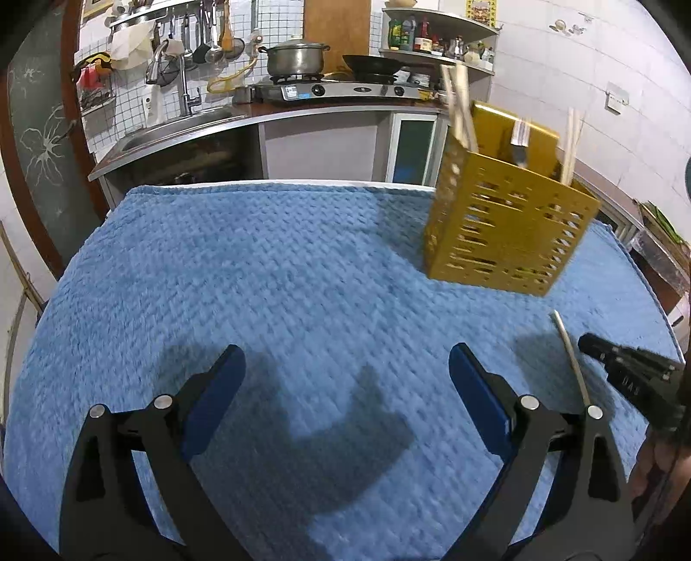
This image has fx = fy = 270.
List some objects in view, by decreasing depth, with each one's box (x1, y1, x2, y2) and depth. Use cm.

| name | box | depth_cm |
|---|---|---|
| corner shelf | [379, 48, 494, 76] | 128.8 |
| black frying pan | [342, 55, 404, 76] | 98.7 |
| metal faucet | [178, 54, 202, 117] | 84.9 |
| gas stove | [257, 80, 432, 103] | 79.4 |
| stainless steel pot | [258, 39, 330, 76] | 78.7 |
| metal sink | [89, 105, 247, 180] | 66.2 |

